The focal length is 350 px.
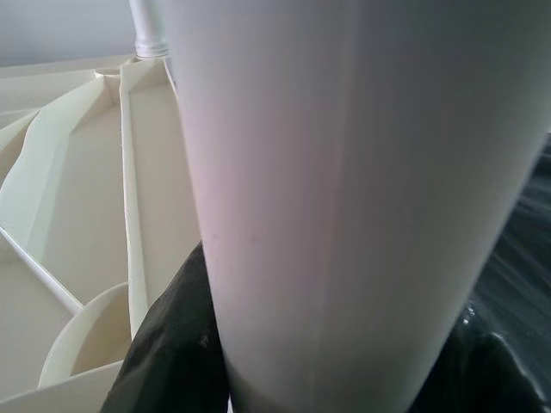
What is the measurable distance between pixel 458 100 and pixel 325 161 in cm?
1.9

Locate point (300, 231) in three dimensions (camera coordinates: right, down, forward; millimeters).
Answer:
(4, 5, 54)

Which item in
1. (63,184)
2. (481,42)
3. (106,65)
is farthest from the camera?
(106,65)

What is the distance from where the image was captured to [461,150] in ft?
0.16

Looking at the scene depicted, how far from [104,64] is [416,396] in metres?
0.45

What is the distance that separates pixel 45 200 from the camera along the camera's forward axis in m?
0.23

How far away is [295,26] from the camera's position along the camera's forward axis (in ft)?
0.14

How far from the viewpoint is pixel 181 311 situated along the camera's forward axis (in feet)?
0.20

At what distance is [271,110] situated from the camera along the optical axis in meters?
0.05

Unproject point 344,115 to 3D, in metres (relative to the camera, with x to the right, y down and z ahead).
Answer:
(0.009, -0.011, 0.046)

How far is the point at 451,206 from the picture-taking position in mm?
52

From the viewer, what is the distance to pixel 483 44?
42 mm

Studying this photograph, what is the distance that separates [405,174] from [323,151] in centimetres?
1.2

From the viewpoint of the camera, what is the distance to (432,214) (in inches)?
2.05

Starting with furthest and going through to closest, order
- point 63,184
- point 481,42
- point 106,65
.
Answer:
point 106,65, point 63,184, point 481,42

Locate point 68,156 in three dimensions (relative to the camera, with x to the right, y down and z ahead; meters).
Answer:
(-0.169, -0.038, 0.281)

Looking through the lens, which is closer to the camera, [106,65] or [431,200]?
[431,200]

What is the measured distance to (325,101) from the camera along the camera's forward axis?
4.5 cm

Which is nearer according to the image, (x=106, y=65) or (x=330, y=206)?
(x=330, y=206)

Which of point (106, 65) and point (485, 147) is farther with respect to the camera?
point (106, 65)

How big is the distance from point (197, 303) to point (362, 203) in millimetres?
34
